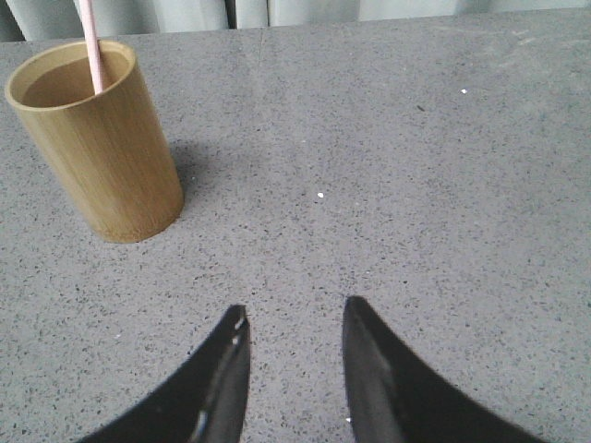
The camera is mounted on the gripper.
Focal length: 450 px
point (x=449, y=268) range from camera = 32.6 cm
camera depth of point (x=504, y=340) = 28.8 cm
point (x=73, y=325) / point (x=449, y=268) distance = 26.5 cm
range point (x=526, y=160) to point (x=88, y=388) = 37.8 cm
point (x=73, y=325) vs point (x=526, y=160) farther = point (x=526, y=160)
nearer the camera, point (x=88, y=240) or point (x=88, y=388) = point (x=88, y=388)
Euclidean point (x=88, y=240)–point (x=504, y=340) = 31.1 cm
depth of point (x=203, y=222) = 36.9 cm
